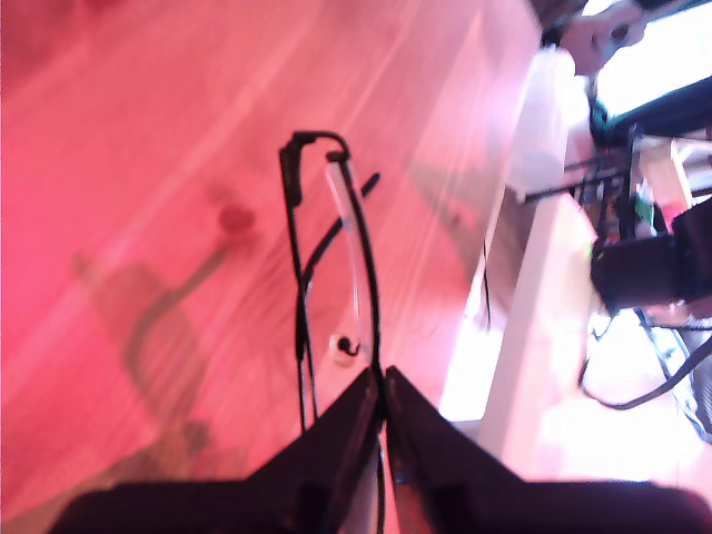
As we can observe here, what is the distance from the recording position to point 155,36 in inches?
6.91

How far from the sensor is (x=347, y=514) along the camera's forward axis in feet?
0.28

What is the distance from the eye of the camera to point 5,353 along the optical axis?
0.13 meters

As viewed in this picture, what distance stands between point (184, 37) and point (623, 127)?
359.7 cm

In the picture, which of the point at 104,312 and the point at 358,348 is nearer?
the point at 104,312

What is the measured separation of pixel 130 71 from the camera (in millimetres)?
166

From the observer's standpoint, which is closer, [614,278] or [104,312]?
[104,312]

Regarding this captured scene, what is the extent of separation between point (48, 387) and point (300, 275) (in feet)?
0.32

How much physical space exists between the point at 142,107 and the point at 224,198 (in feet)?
0.13

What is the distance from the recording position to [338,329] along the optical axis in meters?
0.22

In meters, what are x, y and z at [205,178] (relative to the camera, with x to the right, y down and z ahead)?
(-0.057, -0.034, 0.180)

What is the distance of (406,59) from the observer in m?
0.30

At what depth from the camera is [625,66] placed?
10.964 ft

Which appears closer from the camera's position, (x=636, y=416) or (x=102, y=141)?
(x=102, y=141)

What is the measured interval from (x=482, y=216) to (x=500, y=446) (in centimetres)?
14.7

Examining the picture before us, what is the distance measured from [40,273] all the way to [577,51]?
344.2 centimetres

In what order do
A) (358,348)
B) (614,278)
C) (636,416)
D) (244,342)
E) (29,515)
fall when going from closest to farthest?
(29,515), (244,342), (358,348), (614,278), (636,416)

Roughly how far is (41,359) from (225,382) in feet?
0.18

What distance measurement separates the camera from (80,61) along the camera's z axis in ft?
0.51

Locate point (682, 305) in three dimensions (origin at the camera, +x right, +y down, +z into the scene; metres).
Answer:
(0.257, 0.026, 0.408)

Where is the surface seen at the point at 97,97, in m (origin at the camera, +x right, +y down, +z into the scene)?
(-0.082, -0.054, 0.157)

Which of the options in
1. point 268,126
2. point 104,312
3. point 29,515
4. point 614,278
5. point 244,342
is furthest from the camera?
point 614,278

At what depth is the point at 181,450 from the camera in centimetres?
15.7
